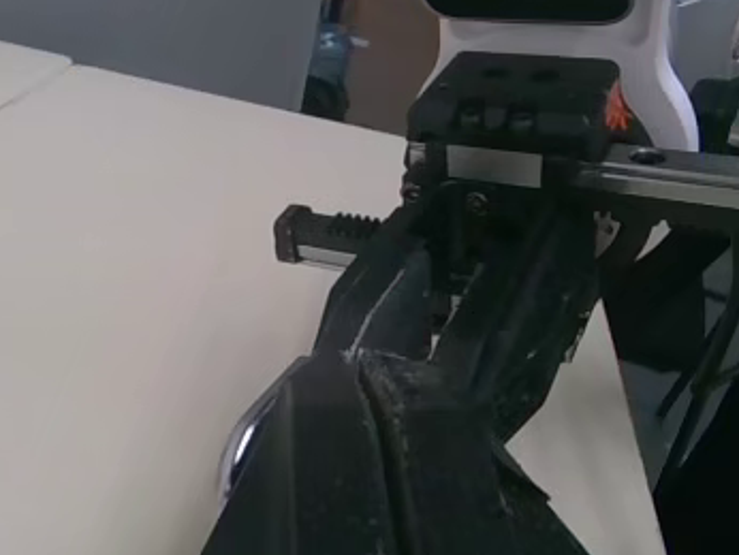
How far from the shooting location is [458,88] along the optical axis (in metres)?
0.159

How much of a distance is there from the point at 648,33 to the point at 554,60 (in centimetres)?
1.7

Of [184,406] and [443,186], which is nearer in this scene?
[443,186]

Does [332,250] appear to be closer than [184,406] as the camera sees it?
Yes

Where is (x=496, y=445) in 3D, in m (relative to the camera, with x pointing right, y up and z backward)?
(0.011, -0.015, -0.077)

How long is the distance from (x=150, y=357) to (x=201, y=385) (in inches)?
0.99

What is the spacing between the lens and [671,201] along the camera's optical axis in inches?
6.37

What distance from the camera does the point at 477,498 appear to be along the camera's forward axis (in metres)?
0.068

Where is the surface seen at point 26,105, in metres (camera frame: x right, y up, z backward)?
(-0.218, 0.110, -0.518)

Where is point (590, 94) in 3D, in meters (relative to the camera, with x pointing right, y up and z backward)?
(0.039, 0.032, -0.153)

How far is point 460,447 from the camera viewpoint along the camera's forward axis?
2.94 inches

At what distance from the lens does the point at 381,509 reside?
67 millimetres

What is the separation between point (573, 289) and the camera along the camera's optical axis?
15.1 centimetres

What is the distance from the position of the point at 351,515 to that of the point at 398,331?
0.072 meters

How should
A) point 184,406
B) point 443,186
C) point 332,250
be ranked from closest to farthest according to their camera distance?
point 443,186 < point 332,250 < point 184,406

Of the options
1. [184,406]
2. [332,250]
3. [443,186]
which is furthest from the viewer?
[184,406]

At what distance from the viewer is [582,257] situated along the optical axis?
0.515ft

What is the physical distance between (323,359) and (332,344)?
3.7 cm

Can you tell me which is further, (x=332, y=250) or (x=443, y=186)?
(x=332, y=250)

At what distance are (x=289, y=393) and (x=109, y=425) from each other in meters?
0.213

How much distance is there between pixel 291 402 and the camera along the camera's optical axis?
0.080 meters

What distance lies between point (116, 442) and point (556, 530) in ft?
0.736

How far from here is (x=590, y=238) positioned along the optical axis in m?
0.159
